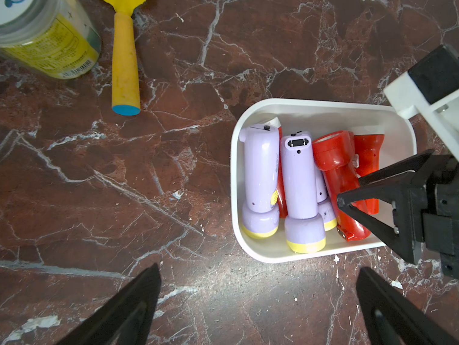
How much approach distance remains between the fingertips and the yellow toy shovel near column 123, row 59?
6.7 inches
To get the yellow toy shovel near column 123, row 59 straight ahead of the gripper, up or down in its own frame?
up
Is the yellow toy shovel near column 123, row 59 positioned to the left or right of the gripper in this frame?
left
